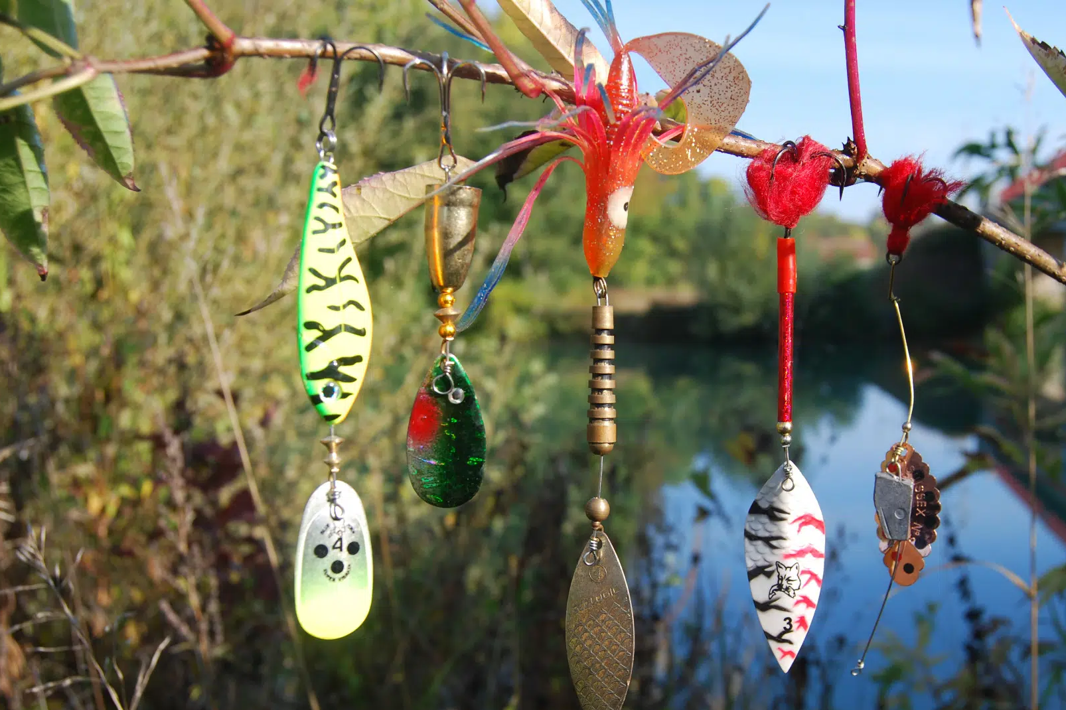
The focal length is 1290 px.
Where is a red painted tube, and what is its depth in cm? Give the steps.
Position in the image: (787, 325)
Endpoints: (786, 237), (787, 422)
Apparent span = √((787 - 786)² + (422 - 237)²) = 185 px
Real span ≈ 3.6 cm
Depth = focal length · real span / apparent span = 1290 · 3.6 / 185 = 25.1 cm
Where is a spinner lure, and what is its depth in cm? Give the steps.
Position in the image: (332, 399)
Endpoints: (327, 44), (336, 636)
Apparent span = √((336 - 327)² + (636 - 44)²) = 592 px
Real span ≈ 11.1 cm
Depth = focal length · real span / apparent span = 1290 · 11.1 / 592 = 24.2 cm
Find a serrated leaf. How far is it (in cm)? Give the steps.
Position in the image: (372, 210)
Endpoints: (239, 313), (467, 158)
Apparent span = √((467 - 239)² + (313 - 158)²) = 276 px
Real span ≈ 5.0 cm
Depth = focal length · real span / apparent span = 1290 · 5.0 / 276 = 23.4 cm
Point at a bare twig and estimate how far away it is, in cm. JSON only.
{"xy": [280, 586], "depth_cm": 44.3}
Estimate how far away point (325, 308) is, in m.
0.24
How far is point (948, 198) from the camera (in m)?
0.24
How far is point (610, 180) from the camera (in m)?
0.24
